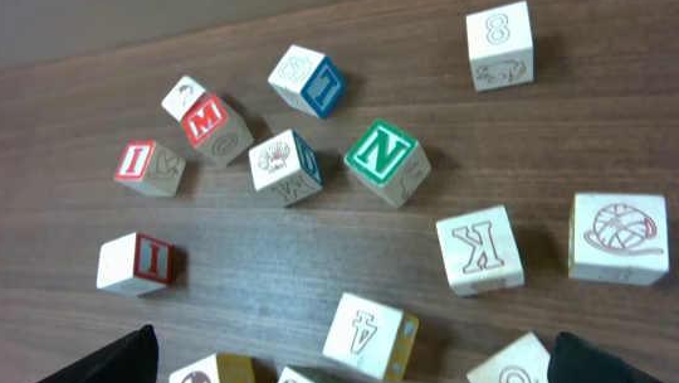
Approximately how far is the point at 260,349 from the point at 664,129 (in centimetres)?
22.9

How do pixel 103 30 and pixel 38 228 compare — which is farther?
pixel 103 30

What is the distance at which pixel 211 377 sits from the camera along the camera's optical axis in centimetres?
19.5

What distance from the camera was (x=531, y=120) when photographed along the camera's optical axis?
0.211m

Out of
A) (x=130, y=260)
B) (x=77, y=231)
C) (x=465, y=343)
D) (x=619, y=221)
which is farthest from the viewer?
(x=77, y=231)

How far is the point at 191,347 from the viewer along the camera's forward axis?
9.58 inches

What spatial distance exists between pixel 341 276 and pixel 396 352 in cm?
5.9

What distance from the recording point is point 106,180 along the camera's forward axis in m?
0.341

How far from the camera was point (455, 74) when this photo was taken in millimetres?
241

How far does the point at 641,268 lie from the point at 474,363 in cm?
7.8

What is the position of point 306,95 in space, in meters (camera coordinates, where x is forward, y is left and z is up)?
(0.248, 0.020, 0.058)

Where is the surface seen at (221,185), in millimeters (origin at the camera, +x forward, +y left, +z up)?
(284, 81, 4)

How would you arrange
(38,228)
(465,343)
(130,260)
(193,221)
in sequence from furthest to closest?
(38,228), (193,221), (130,260), (465,343)

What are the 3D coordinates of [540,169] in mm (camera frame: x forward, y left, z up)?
(199, -100, 11)

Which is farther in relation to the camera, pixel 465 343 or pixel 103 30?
pixel 103 30

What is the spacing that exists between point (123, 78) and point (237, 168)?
7.56 inches

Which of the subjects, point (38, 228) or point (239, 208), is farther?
point (38, 228)

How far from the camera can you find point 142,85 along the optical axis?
1.227ft

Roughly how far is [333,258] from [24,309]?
0.266 meters

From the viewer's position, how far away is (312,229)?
0.239 m

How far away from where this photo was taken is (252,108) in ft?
0.988

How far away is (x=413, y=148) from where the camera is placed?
0.199 metres
